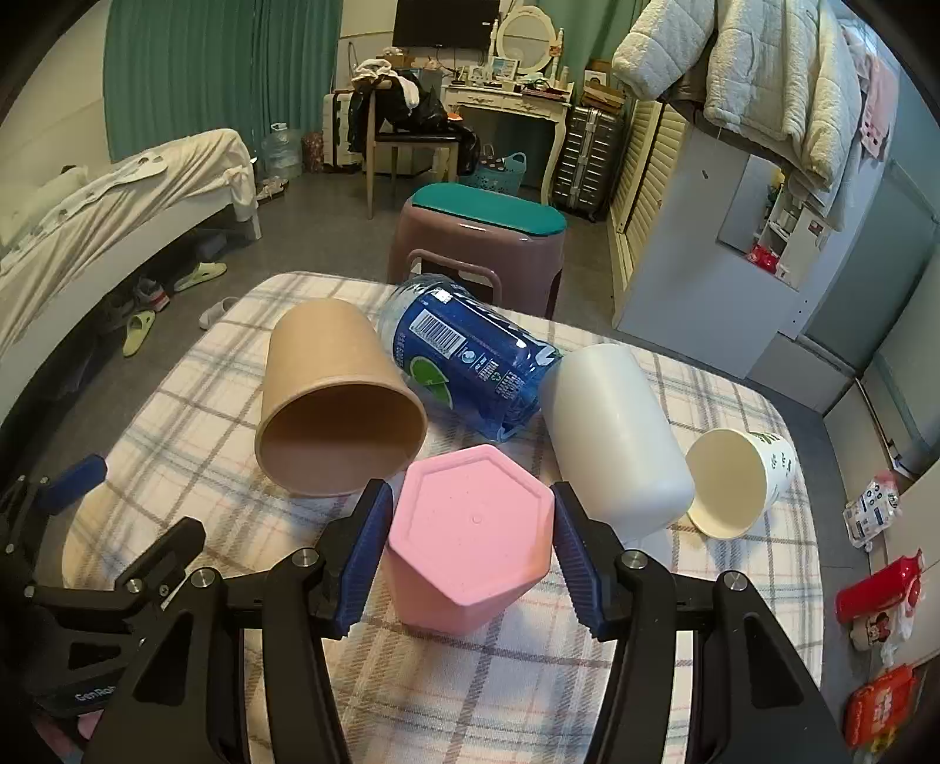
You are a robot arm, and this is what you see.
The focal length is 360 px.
Input: Tapping the white cup located at (742, 473) on its left side as the camera sees it: will that move the white cup located at (742, 473) away from the pink cup located at (471, 523)?
Output: yes
Input: If the blue bottle located at (477, 364) started tipping sideways toward the white cup located at (742, 473), which side of the blue bottle located at (477, 364), right or left as the camera sees it, would need a brace?
Output: right
